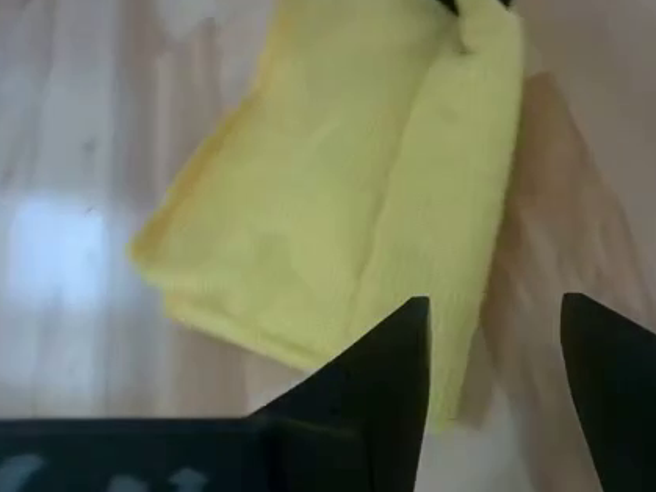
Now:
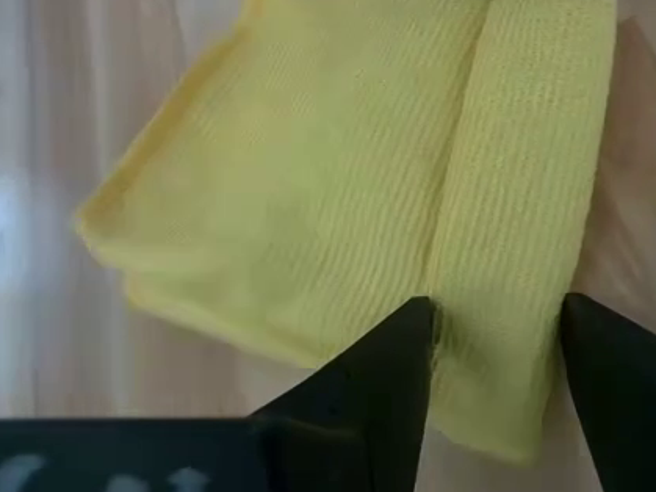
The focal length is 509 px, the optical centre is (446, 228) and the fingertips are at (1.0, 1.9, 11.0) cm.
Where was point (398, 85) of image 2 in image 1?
[356, 137]
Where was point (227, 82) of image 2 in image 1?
[241, 137]
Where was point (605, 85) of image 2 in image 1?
[509, 132]
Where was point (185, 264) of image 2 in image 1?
[208, 281]
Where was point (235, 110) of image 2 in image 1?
[244, 160]
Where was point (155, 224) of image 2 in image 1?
[185, 251]
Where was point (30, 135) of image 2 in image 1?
[115, 175]
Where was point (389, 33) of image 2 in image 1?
[360, 92]
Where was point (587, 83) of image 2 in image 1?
[493, 132]
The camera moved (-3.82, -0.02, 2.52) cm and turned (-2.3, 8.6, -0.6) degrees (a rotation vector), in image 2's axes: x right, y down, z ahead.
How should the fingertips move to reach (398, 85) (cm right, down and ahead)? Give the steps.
Same point in image 1: (356, 137)
Lens distortion: small
Without the rotation = (356, 137) rotated by (2.3, -8.6, 0.6) degrees = (274, 110)
Parallax in x = 274 - 398 = -124 px
Pixels from centre = 274 - 446 = -172 px
Depth = (focal length * move right - pixels from centre * move ahead) / parallax = (509 * (-3.82) - (-172) * 2.52) / (-124) = (-1944.38 - (-433.44)) / (-124) = -1510.94 / (-124) = 12.2 cm
Right of the camera = (x - centre x) * depth / focal length = (398 - 446) * 12.2 / 509 = -1.2 cm
Down from the camera = (y - centre y) * depth / focal length = (85 - 228) * 12.2 / 509 = -3.4 cm
Offset = (right, down, depth) - fingertips = (-1.2, -3.4, 12.2) - (1.0, 1.9, 11.0) = (-2.2, -5.3, 1.2) cm
Between the fingers? no
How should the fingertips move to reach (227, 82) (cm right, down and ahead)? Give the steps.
Same point in image 1: (241, 137)
Lens distortion: small
Without the rotation = (241, 137) rotated by (2.3, -8.6, 0.6) degrees = (145, 105)
Parallax in x = 145 - 227 = -82 px
Pixels from centre = 145 - 446 = -301 px
Depth = (focal length * move right - pixels from centre * move ahead) / parallax = (509 * (-3.82) - (-301) * 2.52) / (-82) = (-1944.38 - (-758.52)) / (-82) = -1185.86 / (-82) = 14.5 cm
Right of the camera = (x - centre x) * depth / focal length = (227 - 446) * 14.5 / 509 = -6.2 cm
Down from the camera = (y - centre y) * depth / focal length = (82 - 228) * 14.5 / 509 = -4.2 cm
Offset = (right, down, depth) - fingertips = (-6.2, -4.2, 14.5) - (1.0, 1.9, 11.0) = (-7.2, -6.1, 3.5) cm
Between the fingers? no
